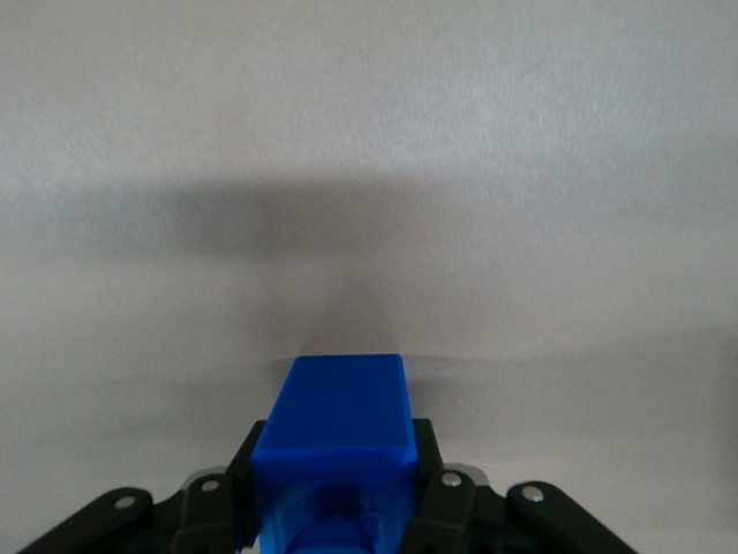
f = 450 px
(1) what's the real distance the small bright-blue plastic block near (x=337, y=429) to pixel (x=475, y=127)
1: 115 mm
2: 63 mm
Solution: 1: 115 mm
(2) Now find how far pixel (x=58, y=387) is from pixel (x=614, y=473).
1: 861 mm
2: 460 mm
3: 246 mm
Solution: 3: 246 mm
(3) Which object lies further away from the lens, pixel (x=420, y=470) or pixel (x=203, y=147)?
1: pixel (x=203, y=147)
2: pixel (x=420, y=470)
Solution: 1: pixel (x=203, y=147)
